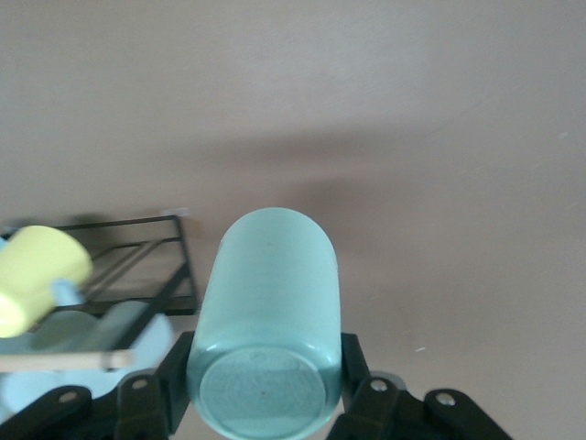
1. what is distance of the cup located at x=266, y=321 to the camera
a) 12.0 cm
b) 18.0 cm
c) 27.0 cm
a) 12.0 cm
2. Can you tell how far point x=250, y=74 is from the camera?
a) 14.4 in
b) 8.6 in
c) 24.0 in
a) 14.4 in
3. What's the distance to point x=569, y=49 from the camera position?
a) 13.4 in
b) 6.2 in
a) 13.4 in
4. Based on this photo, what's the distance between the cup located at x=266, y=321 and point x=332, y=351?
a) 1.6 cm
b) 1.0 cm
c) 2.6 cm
c) 2.6 cm
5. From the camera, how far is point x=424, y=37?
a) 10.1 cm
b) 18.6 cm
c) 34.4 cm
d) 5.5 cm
c) 34.4 cm
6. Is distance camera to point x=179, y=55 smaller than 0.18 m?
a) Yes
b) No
b) No
